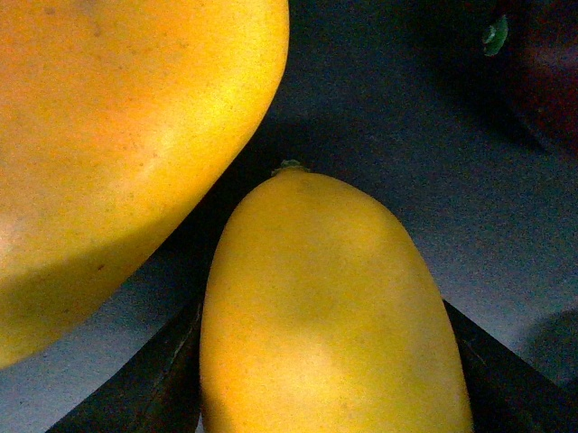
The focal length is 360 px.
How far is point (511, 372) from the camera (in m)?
0.068
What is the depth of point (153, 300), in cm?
10.7
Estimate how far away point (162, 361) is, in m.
0.068
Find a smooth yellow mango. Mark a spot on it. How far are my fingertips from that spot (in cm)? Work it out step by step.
Where the fingertips would meet: pixel (317, 301), depth ≈ 10.0 cm
Smooth yellow mango: pixel (329, 306), depth ≈ 6.5 cm
Ahead = object depth − fingertip depth = 6.5 − 10.0 = -3.5 cm
Right of the fingertips ≈ -0.1 cm
Down from the fingertips ≈ -0.7 cm
Total distance = √(ahead² + right² + down²) = √((-3.5)² + (-0.1)² + (-0.7)²) = 3.6 cm
